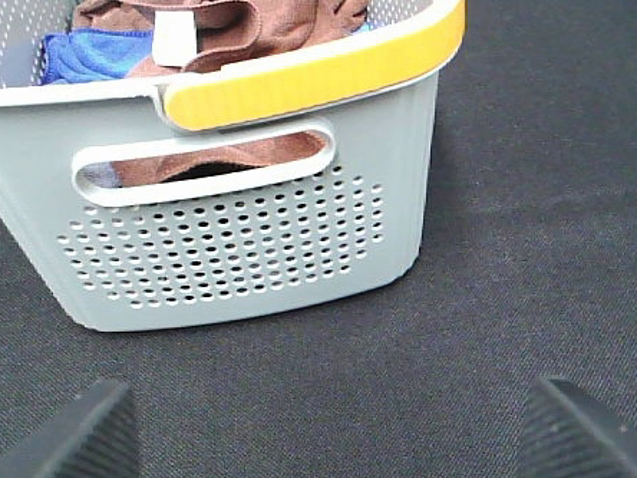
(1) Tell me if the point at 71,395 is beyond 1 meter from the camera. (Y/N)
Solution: N.
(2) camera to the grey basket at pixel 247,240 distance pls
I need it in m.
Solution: 0.379
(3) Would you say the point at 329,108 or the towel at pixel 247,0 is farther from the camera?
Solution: towel at pixel 247,0
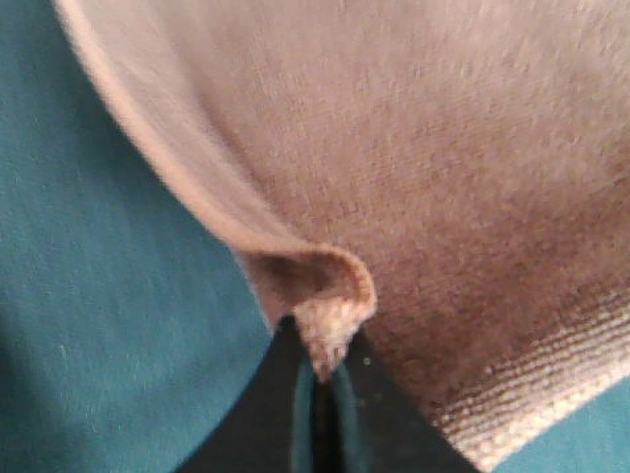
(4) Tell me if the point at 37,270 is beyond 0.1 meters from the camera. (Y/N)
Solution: Y.
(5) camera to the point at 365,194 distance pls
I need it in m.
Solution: 0.194
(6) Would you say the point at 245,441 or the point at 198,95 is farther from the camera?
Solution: point at 198,95
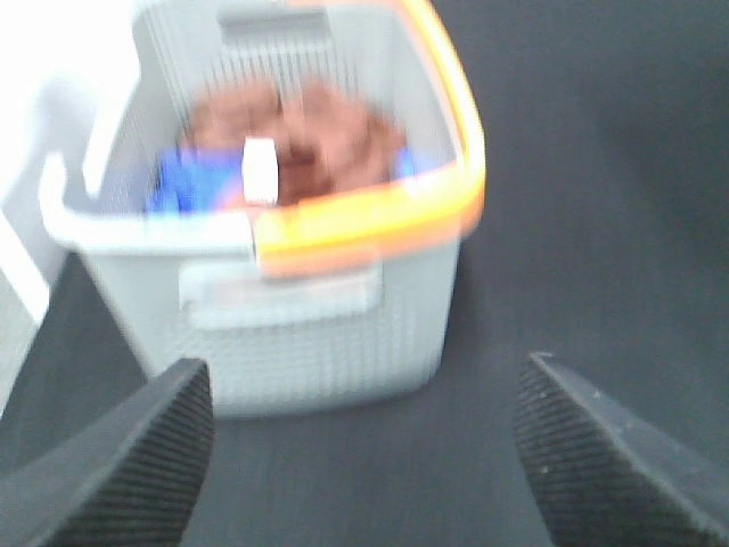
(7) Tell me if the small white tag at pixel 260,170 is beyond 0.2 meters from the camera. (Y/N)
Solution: Y.
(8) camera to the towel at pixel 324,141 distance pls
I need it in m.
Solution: 0.536
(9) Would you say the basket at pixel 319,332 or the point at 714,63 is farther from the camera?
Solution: point at 714,63
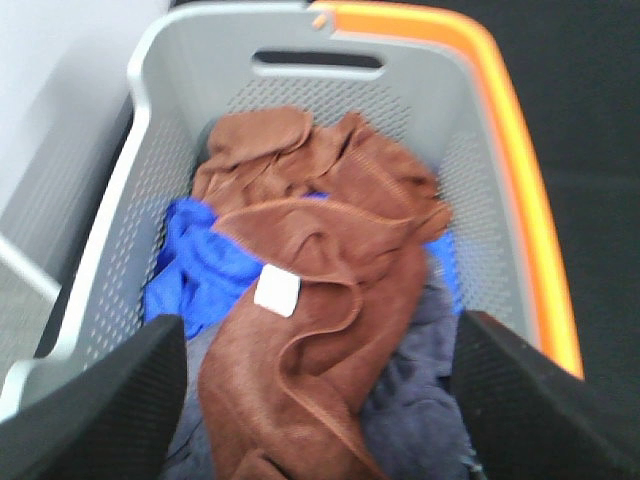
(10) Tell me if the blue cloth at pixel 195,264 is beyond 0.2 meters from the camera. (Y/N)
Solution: Y.
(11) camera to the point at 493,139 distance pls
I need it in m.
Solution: 0.345
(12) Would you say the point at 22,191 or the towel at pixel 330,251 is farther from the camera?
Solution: point at 22,191
